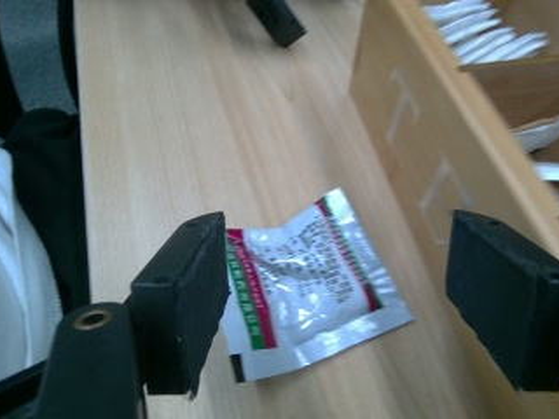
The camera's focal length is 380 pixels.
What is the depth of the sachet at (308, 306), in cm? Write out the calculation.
Real span ≈ 6.2 cm
Endpoints: (279, 227), (327, 356)
Apparent span = √((327 − 279)² + (356 − 227)²) = 138 px
Depth = focal length × real span ÷ apparent span = 380 × 6.2 ÷ 138 = 17.1 cm
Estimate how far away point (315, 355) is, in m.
0.157
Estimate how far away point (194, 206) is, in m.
0.194
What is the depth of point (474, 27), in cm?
17.8
